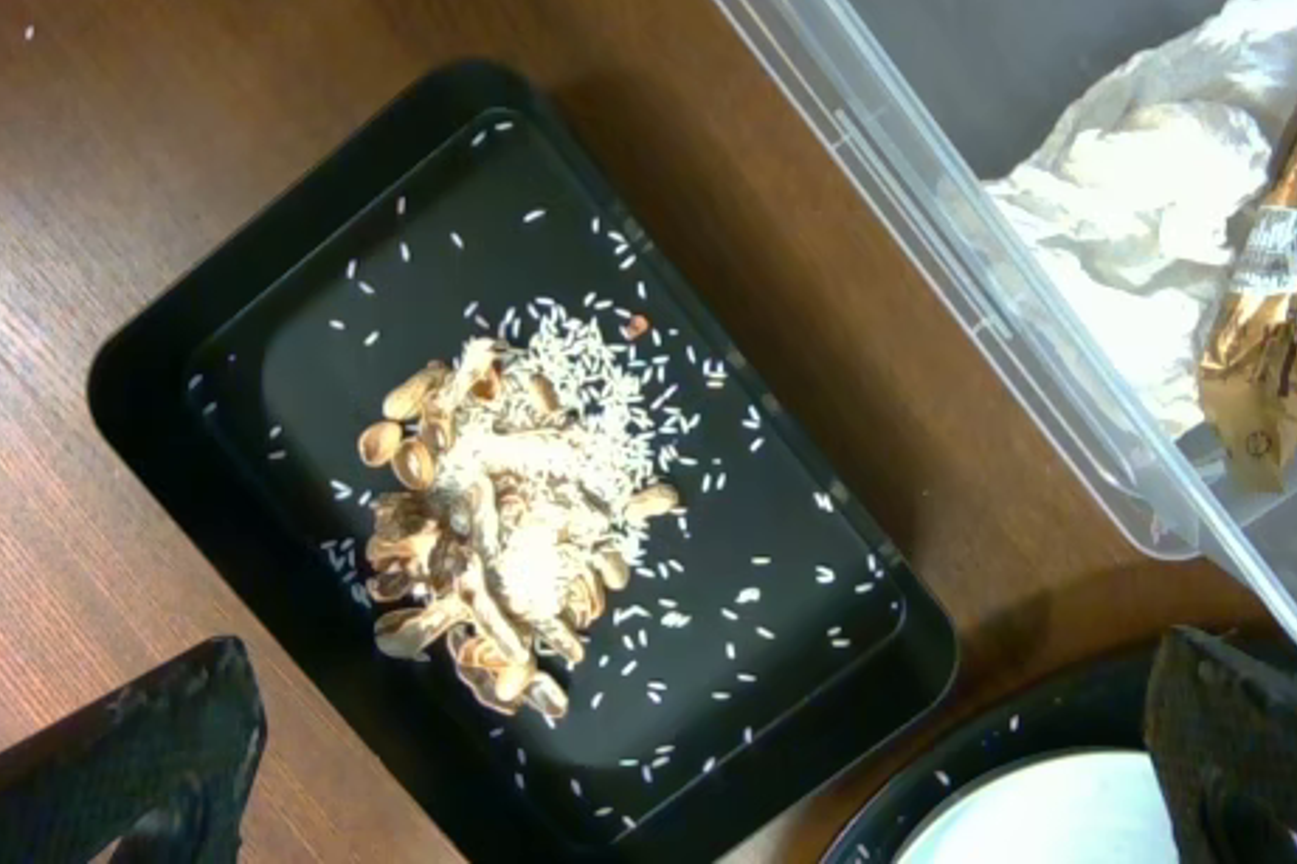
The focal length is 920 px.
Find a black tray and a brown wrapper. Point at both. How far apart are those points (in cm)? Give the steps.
Black tray: at (462, 212), depth ≈ 33.3 cm
Brown wrapper: at (1261, 370), depth ≈ 30.2 cm
Gap in the image plane ≈ 27.9 cm
Depth gap = 33.3 - 30.2 = 3.1 cm
Total distance = sqrt(gap in the image plane^2 + depth gap^2) = sqrt(27.9^2 + 3.1^2) = 28.1 cm
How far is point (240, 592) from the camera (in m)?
0.310
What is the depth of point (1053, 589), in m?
0.350
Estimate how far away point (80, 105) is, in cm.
32.7
